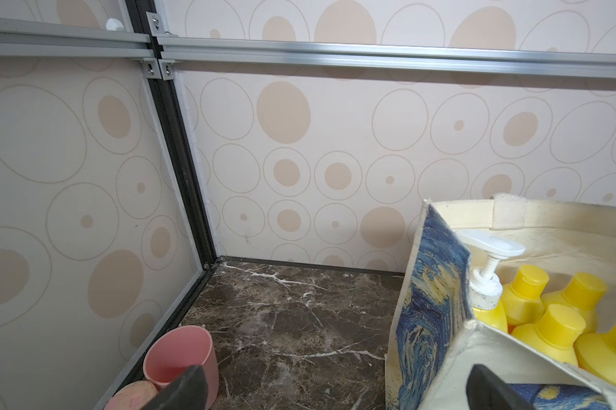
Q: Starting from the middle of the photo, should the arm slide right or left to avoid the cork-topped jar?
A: right
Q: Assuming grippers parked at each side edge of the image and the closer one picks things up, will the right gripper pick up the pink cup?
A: no
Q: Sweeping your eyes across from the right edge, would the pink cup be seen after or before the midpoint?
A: after
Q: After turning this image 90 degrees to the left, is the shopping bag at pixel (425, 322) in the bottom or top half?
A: top
